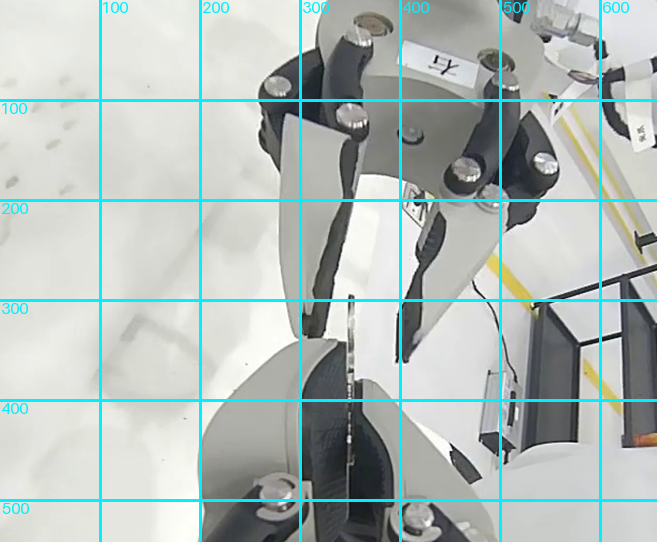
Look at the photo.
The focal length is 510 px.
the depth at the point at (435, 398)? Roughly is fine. About 1554 mm.
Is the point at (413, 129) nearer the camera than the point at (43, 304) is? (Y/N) Y
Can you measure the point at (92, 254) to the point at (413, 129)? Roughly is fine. Roughly 167 mm.
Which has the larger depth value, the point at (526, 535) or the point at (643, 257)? The point at (643, 257) is further away.
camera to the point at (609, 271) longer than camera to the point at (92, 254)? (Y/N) Y
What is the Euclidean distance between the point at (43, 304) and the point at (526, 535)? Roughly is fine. Around 396 mm.
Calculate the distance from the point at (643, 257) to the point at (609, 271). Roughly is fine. Somewhere around 844 mm.
